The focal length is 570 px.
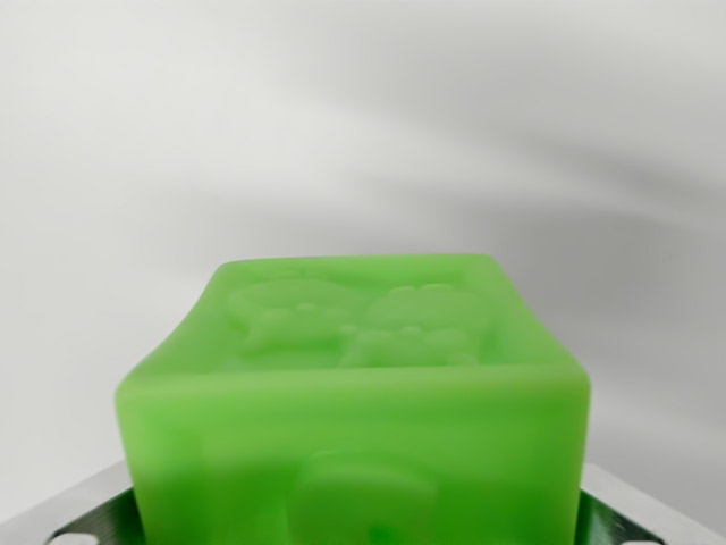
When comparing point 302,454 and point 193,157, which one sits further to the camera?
point 193,157

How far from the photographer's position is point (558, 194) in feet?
0.796

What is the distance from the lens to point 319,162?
239 mm

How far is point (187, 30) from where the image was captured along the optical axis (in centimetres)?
22.6

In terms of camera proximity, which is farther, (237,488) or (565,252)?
(565,252)

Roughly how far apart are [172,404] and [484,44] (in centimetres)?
20.0

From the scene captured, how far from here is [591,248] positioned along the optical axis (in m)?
0.249

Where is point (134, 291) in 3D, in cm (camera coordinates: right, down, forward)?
(-10.5, 0.7, 25.5)

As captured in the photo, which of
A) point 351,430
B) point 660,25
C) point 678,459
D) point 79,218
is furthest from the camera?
point 678,459

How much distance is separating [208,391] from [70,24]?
213 mm

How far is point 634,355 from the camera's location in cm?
26.3

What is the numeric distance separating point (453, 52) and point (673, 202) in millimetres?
112

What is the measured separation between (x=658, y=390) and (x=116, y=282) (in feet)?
0.822

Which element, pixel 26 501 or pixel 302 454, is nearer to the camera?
pixel 302 454

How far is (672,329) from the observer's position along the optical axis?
259mm

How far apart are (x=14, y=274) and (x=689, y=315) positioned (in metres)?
0.298

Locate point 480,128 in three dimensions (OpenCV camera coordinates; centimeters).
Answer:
(4.4, -5.9, 23.5)

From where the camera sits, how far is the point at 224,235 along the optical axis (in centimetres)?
24.8

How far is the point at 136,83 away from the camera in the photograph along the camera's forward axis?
0.758 ft

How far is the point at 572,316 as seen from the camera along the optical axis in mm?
258

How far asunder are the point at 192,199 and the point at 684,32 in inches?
8.20

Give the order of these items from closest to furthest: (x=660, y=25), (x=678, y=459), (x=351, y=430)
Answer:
(x=351, y=430) < (x=660, y=25) < (x=678, y=459)

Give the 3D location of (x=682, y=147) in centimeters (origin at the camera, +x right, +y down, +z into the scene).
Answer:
(12.7, -5.2, 23.7)
